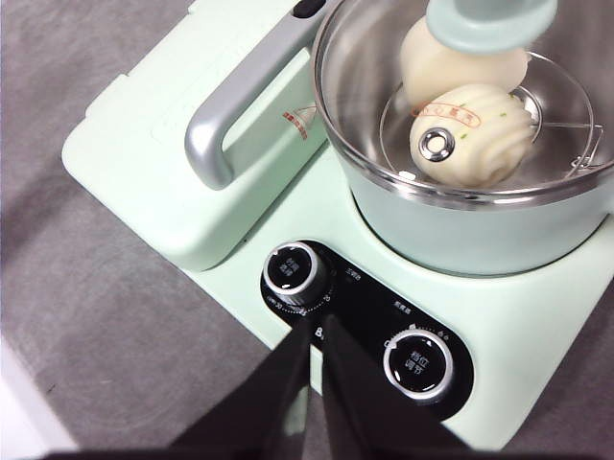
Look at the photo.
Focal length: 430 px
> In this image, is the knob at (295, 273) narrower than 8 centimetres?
yes
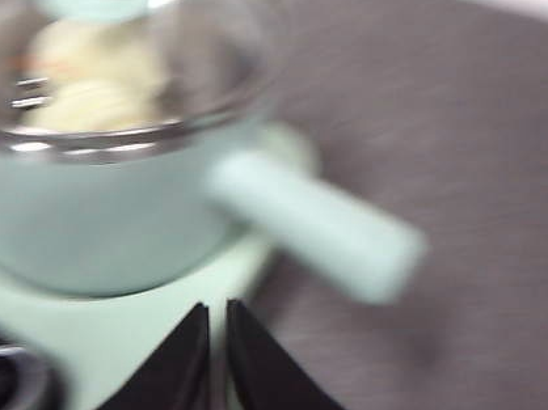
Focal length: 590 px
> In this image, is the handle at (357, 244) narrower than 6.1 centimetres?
yes
